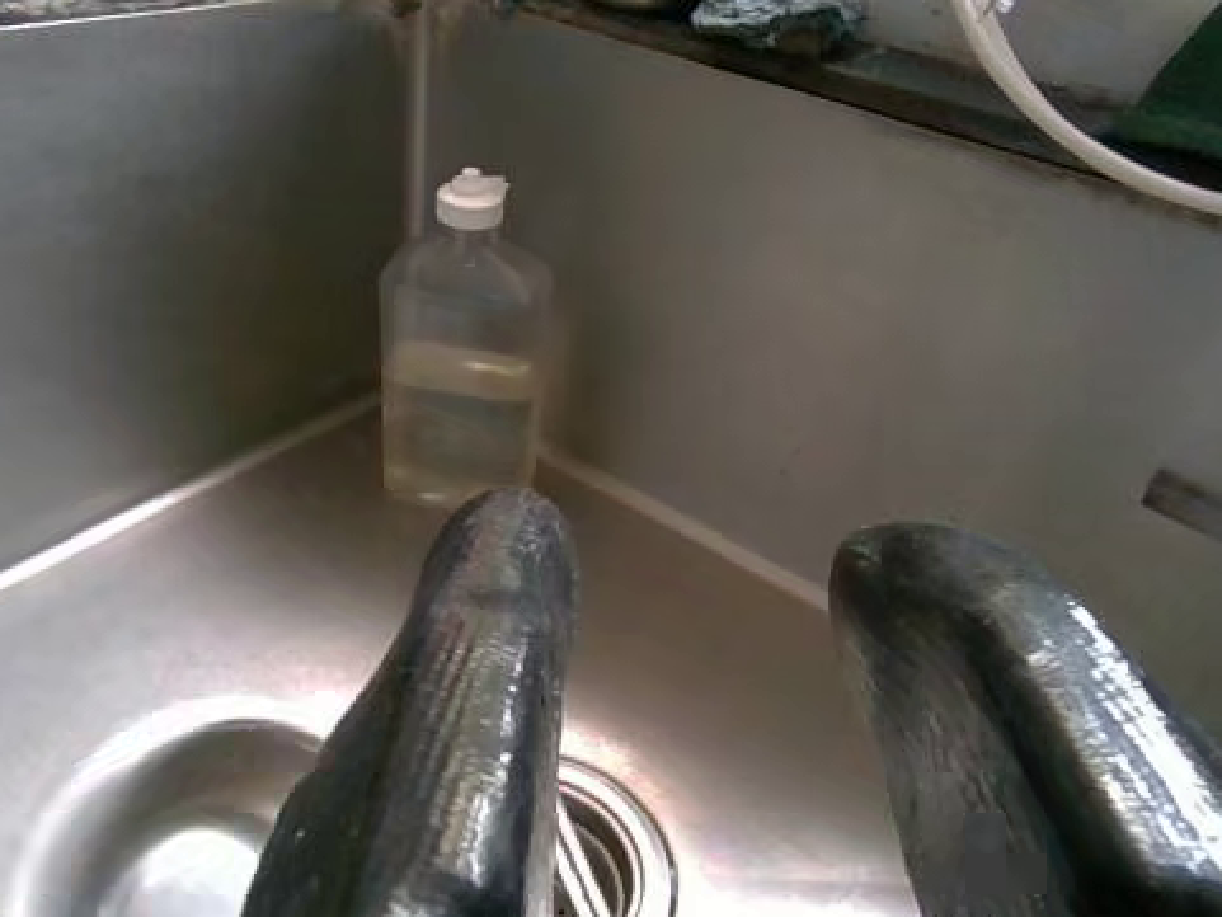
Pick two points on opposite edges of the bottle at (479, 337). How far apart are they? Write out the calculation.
Physical size ≈ 8.3 cm
Endpoints: (379, 337), (550, 337)
Size in the image = 550 − 379 = 171 px
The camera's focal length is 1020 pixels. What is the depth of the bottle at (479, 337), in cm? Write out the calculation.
Depth = focal length × physical size ÷ size in the image = 1020 × 8.3 ÷ 171 = 49.5 cm
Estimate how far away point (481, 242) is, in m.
0.453
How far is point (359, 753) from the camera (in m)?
0.063
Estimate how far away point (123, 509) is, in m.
0.488
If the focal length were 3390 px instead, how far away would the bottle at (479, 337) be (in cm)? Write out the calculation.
Depth = focal length × physical size ÷ size in the image = 3390 × 8.3 ÷ 171 = 164.5 cm
